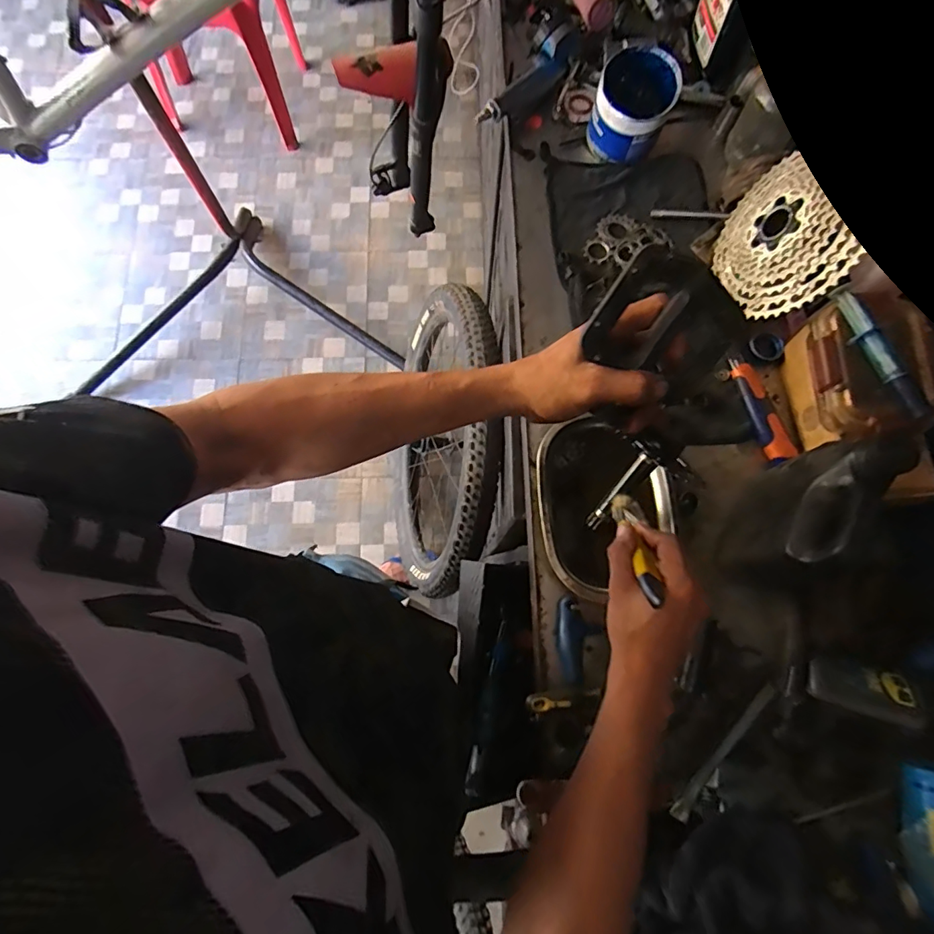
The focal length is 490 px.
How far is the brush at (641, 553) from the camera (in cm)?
46.2
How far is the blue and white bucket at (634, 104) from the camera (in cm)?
65.6
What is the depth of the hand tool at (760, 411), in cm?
59.9
